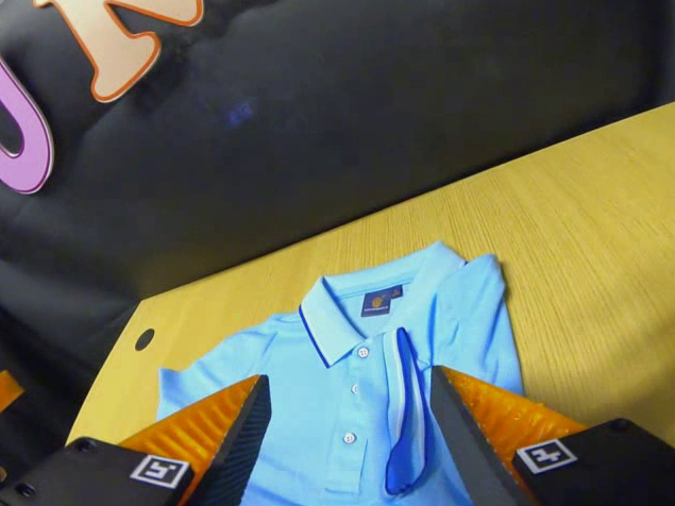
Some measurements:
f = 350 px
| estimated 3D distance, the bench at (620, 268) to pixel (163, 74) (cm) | 49.5 |
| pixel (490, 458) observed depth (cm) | 7.4 |
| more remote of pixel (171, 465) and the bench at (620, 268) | bench at (620, 268) |
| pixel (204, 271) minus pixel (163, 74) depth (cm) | 22.9 |
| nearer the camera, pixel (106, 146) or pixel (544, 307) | pixel (544, 307) |
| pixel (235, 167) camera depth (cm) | 38.6 |
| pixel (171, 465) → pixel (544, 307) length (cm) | 25.4 |
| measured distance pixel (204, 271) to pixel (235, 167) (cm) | 22.6 |
